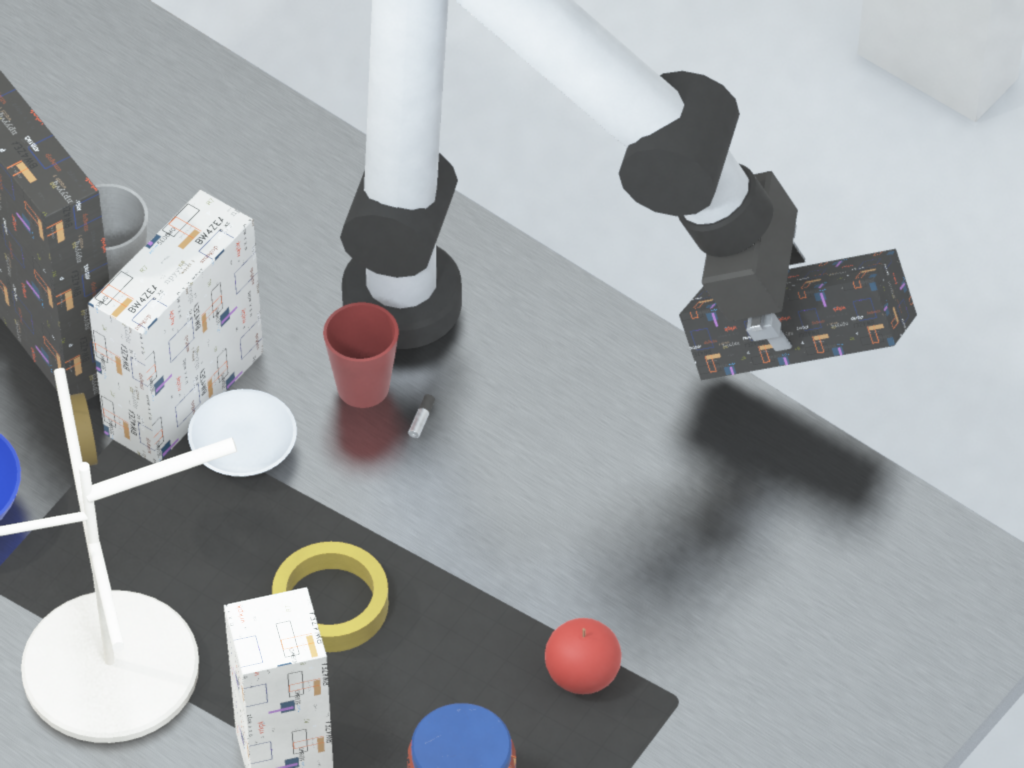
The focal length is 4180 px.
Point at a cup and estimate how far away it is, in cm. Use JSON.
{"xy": [361, 352], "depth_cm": 377.6}
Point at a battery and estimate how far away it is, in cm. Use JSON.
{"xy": [421, 416], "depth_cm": 374.6}
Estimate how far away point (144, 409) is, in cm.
366.7
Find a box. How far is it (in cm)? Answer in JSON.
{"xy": [279, 682], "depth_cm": 338.3}
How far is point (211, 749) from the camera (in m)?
3.54
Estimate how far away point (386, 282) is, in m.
3.77
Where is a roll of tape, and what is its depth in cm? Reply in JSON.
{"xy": [349, 563], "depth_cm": 364.4}
